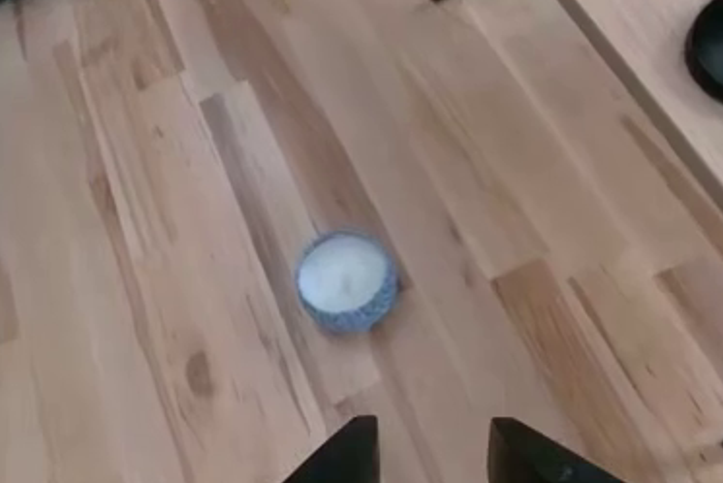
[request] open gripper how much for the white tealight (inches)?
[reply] 2.1 inches.
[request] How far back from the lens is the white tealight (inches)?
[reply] 15.5 inches.
